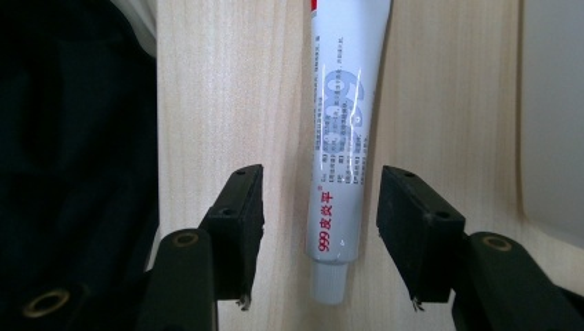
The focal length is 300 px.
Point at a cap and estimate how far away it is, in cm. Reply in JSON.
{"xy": [329, 273], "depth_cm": 11.6}
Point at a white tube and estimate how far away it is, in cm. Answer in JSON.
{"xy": [349, 21], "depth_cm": 11.5}
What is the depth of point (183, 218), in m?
0.137
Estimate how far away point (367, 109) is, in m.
0.115
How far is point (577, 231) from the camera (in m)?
0.102
